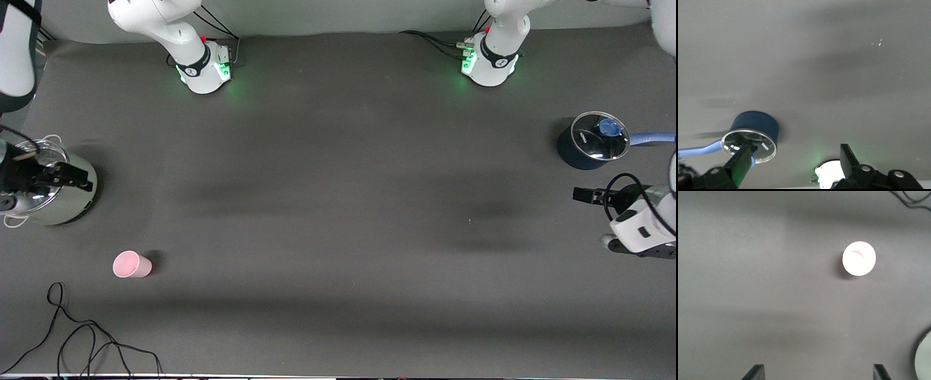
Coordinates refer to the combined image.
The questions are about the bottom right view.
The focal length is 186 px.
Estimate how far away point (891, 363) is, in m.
0.564
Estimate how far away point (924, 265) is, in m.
0.510
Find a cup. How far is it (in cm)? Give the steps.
Position in the image: (859, 258)
Edge pixels: (858, 241), (858, 275)
Apparent size = 275 - 241 = 34 px
Physical size ≈ 8.5 cm
Distance = focal length * physical size / apparent size = 186 * 8.5 / 34 = 46.5 cm
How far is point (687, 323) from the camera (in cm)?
54.4
